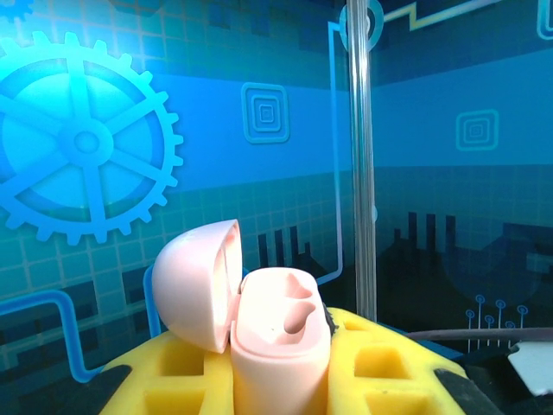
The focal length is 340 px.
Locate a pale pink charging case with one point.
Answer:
(281, 337)

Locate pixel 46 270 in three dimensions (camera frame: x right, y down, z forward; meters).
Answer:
(-0.310, 0.085, 0.448)

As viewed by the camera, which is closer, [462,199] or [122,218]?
[122,218]

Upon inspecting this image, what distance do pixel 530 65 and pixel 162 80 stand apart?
0.62 meters

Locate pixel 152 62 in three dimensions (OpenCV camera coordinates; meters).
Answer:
(-0.194, -0.226, 0.523)

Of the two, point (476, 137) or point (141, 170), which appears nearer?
point (141, 170)

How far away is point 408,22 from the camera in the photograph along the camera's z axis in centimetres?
71.5

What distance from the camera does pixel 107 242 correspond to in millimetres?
497

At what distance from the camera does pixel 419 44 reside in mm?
705

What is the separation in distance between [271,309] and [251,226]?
0.59m

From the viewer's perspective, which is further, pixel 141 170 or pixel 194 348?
pixel 141 170

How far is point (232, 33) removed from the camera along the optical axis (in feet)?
2.00

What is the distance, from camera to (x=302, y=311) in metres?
0.08

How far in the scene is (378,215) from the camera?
2.795ft

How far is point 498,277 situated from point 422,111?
0.37 meters

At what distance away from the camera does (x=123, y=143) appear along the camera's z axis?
503 millimetres

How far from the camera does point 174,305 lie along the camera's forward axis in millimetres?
62

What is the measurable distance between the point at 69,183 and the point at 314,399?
0.50m
